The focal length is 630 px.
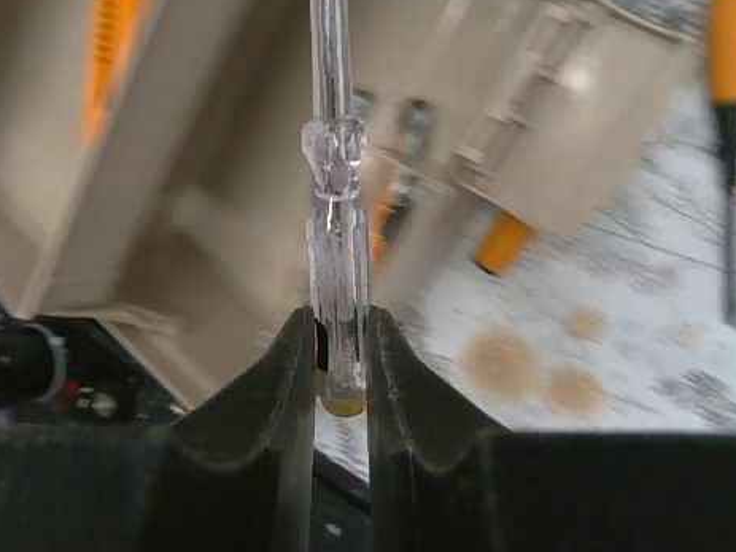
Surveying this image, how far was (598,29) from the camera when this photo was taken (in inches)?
9.32

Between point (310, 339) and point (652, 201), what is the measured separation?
25.9cm

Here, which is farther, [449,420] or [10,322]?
[10,322]

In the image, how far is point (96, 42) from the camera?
0.904 feet

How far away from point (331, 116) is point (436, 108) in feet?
0.811

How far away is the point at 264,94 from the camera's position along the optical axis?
41.1 cm

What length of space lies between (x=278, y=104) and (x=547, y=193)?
21.9 centimetres

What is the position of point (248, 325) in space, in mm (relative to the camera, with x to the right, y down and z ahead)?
(-76, 31, 398)

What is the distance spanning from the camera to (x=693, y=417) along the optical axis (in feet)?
1.049

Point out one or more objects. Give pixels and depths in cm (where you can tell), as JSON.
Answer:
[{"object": "clear-handled screwdriver", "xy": [329, 180]}, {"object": "toolbox", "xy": [239, 93], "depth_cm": 41.6}, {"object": "orange-handled screwdriver", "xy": [730, 51], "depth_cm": 29.3}]

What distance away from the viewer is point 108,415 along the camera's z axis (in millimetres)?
501

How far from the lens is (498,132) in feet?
0.810

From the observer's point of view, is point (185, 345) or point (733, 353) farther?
point (185, 345)

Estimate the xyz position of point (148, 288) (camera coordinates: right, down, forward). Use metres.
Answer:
(-0.132, 0.007, 0.372)

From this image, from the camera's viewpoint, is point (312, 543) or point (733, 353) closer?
point (733, 353)

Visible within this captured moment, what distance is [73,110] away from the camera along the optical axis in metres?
0.300

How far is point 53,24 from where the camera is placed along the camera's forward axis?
0.988 ft
